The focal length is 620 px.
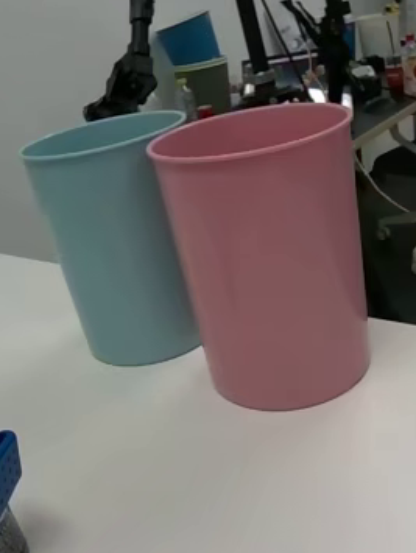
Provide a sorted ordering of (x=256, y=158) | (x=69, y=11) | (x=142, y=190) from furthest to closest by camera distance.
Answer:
(x=69, y=11) → (x=142, y=190) → (x=256, y=158)

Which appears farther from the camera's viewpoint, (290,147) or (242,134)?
(242,134)

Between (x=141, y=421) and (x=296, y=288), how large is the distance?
190mm

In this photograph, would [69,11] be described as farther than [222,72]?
No

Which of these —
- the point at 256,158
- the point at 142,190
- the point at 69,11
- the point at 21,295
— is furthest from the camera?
the point at 69,11

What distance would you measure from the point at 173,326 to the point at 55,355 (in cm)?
15.3

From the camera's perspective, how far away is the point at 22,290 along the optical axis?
34.19 inches

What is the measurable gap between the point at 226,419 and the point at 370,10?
3363mm

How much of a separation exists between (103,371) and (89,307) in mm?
68

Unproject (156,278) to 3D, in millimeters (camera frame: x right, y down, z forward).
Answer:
(-48, 1, 586)

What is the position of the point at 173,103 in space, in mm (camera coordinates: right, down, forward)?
(-122, -621, 2200)

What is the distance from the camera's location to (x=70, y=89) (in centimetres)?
192.6

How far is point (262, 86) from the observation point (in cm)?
108.6

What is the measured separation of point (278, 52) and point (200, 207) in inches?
98.21

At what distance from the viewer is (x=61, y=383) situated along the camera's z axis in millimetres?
620

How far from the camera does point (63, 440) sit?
0.536 metres

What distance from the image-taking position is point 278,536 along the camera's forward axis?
394 mm

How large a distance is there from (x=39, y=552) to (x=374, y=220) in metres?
2.792

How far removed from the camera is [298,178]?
0.421m

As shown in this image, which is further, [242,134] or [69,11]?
[69,11]

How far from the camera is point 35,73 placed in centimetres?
182.7

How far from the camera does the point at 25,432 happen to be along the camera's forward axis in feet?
1.839

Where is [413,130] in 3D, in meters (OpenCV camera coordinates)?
(0.907, -0.647, 2.641)
